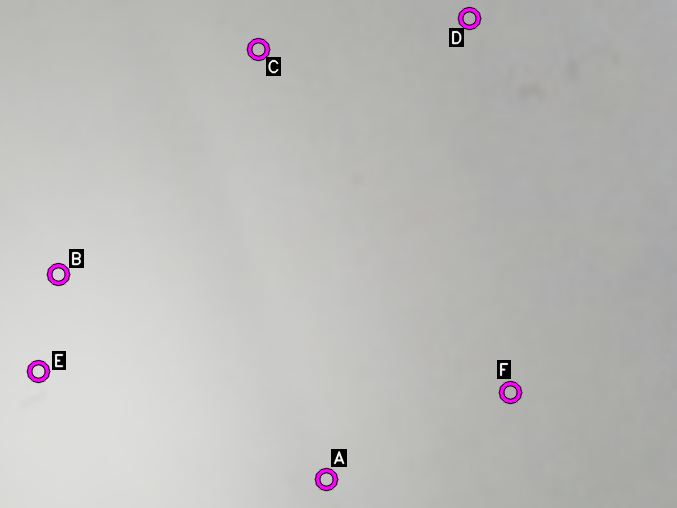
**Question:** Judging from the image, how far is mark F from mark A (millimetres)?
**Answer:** 40 millimetres.

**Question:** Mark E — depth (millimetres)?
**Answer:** 215 millimetres.

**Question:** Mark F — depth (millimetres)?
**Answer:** 229 millimetres.

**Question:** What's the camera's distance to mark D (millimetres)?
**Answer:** 234 millimetres.

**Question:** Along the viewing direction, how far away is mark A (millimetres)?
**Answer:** 222 millimetres.

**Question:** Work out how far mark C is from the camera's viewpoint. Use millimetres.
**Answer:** 226 millimetres.

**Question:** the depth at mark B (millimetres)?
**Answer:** 217 millimetres.

